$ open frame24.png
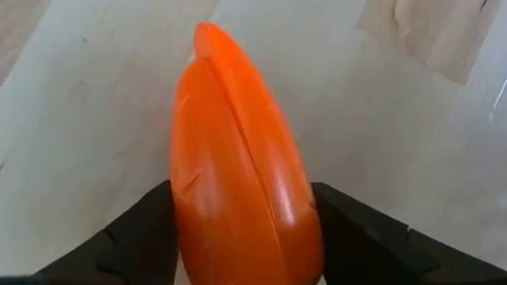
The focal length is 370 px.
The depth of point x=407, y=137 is 0.13 m.
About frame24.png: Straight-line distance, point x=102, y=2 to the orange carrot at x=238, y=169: 0.07 m.
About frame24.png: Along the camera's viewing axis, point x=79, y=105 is 0.11 m out.
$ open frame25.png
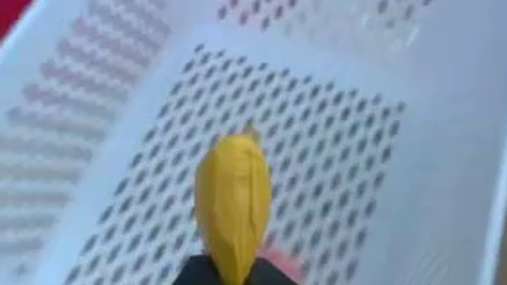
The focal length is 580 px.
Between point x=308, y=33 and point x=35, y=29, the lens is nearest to point x=35, y=29.
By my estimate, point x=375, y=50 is 0.27 m from the camera.
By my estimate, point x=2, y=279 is 0.19 m from the camera.
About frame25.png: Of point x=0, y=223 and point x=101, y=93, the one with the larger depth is point x=101, y=93.
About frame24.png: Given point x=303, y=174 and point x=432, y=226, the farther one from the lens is point x=432, y=226.
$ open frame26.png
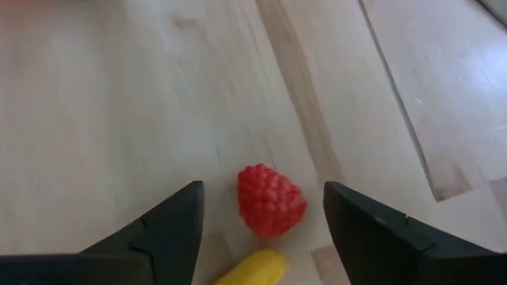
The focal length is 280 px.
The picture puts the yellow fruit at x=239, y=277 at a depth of 0.10 m.
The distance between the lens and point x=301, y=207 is 0.10 m.
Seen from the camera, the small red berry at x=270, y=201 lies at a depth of 0.10 m.
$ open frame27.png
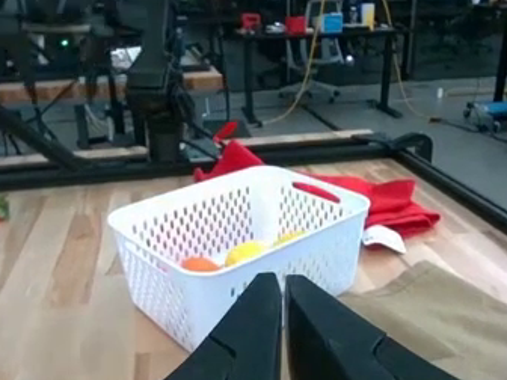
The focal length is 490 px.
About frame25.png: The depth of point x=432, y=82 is 0.27 m.
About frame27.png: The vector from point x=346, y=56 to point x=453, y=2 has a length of 1.04 m.
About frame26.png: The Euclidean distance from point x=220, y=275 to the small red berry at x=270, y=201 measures 0.04 m.
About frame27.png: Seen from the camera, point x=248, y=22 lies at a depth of 3.54 m.
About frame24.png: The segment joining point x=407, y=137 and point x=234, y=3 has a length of 0.07 m.
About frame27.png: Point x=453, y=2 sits 4.20 m from the camera.
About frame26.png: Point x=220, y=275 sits 0.11 m from the camera.
